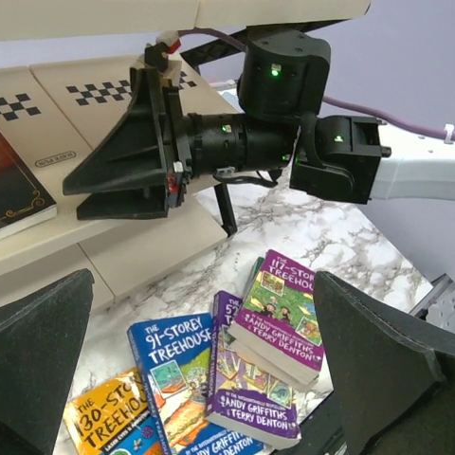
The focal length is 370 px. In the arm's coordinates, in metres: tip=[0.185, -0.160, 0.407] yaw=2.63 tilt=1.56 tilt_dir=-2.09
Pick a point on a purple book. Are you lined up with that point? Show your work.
Purple book: at (250, 402)
Going straight down, the gripper lands at: (106, 443)
Error right in the image ≈ 0.171 m
Error up in the image ≈ 0.051 m
Image right, in the arm's axes = (cos(yaw), sin(yaw)) = (cos(2.63), sin(2.63)) = (-0.872, 0.490)
Image up, in the arm's axes = (-sin(yaw), cos(yaw)) = (-0.490, -0.872)
Move = error right * image right + error up * image up = 0.171 * (-0.872, 0.490) + 0.051 * (-0.490, -0.872) = (-0.174, 0.039) m
New position = tip + move = (0.185, -0.160) + (-0.174, 0.039) = (0.011, -0.121) m
Distance to move = sqrt((-0.174)^2 + 0.039^2) = 0.178 m
Lined up (within 0.02 m)? 0.178 >= 0.02, so no
